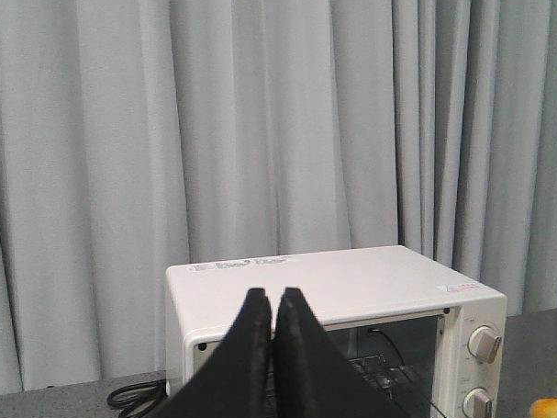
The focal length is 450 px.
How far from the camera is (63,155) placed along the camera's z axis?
0.621m

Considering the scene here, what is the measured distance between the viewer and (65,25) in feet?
1.976

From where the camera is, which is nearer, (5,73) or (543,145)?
(5,73)

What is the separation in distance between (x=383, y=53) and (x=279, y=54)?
0.186 m

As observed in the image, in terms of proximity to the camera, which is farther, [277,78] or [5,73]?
[277,78]

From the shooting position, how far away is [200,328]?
41.7 centimetres

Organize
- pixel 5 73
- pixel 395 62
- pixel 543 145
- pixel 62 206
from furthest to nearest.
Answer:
pixel 543 145 > pixel 395 62 > pixel 62 206 > pixel 5 73

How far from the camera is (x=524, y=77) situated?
0.855 metres

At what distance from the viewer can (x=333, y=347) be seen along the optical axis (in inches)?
3.34

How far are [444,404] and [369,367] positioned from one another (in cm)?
14.4

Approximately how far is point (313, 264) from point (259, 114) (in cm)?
26.7

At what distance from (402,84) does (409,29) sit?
8.8 cm

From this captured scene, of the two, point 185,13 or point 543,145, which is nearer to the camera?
point 185,13

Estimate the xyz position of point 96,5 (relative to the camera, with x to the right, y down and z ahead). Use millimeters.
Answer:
(-247, -276, 609)

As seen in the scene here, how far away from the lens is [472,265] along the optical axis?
0.890 metres

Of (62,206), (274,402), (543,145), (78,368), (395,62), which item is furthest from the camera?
(543,145)

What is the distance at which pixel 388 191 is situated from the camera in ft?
2.710

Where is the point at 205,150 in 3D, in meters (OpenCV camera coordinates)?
(-0.115, -0.092, 0.705)

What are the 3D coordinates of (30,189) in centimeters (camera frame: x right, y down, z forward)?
(-33.3, -2.6, 60.9)

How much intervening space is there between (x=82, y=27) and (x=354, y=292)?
0.498 m

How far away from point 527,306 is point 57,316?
908 millimetres

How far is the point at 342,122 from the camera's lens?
2.569ft

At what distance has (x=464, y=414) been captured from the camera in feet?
1.716
